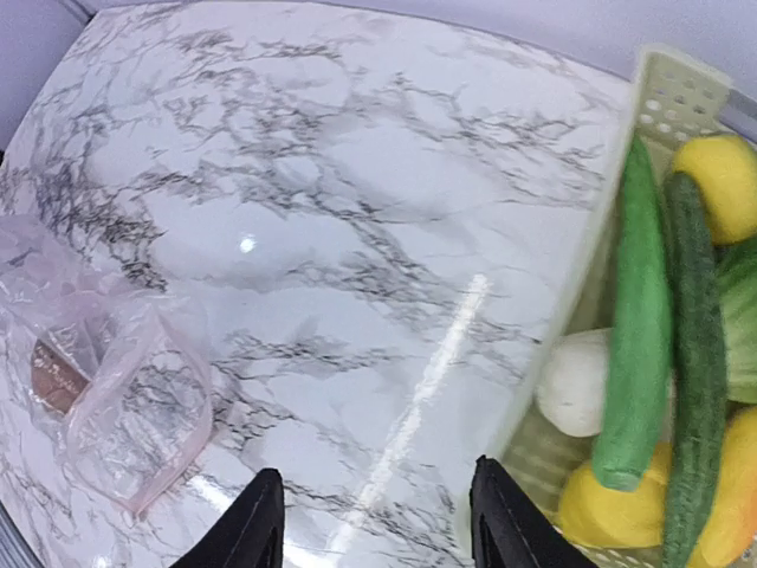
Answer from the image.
The lateral correction needed for the white ball is to the right.
In the gripper's forward direction, the gap from the tips to the white ball measures 0.071 m.
